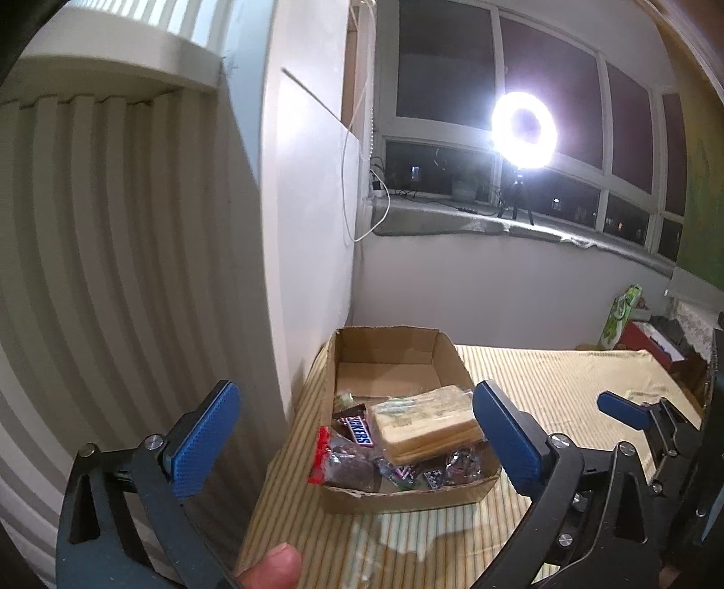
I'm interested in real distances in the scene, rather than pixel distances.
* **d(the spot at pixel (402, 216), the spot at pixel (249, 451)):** 27in.
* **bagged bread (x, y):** (426, 423)
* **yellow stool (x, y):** Not found.
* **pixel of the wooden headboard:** Not visible.
